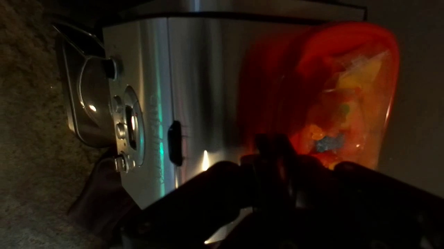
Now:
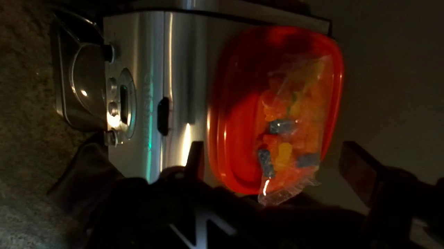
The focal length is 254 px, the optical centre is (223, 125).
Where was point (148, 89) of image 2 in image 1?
[156, 111]
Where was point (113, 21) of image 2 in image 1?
[112, 32]
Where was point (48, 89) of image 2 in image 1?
[58, 105]
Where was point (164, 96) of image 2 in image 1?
[175, 119]
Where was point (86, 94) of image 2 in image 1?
[95, 110]
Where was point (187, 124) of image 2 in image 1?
[204, 152]
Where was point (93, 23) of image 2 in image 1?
[93, 35]
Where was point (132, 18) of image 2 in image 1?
[133, 27]
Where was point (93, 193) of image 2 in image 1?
[113, 208]
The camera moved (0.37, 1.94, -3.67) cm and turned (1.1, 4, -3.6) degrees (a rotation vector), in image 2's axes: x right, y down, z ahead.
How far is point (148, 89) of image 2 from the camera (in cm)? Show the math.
In image 1: (156, 111)
Lens distortion: small
Corrected for the turn = (156, 111) rotated by (-1.1, -4, 3.6) degrees = (138, 111)
Disparity in y = 111 - 89 = 22 px
Pixels from centre = 111 - 125 = -14 px
Depth = (focal length × move down - pixels from centre × move ahead) / disparity = (254 × 1.94 - (-14) × (-3.67)) / 22 = (492.76 - 51.38) / 22 = 441.38 / 22 = 20.1 cm
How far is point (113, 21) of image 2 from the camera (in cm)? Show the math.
In image 1: (112, 32)
Lens distortion: small
Corrected for the turn = (112, 32) rotated by (-1.1, -4, 3.6) degrees = (97, 27)
Disparity in x = 97 - 113 = -16 px
Pixels from centre = 97 - 223 = -126 px
Depth = (focal length × move right - pixels from centre × move ahead) / disparity = (254 × 0.37 - (-126) × (-3.67)) / (-16) = (93.98 - 462.42) / (-16) = -368.44 / (-16) = 23.0 cm
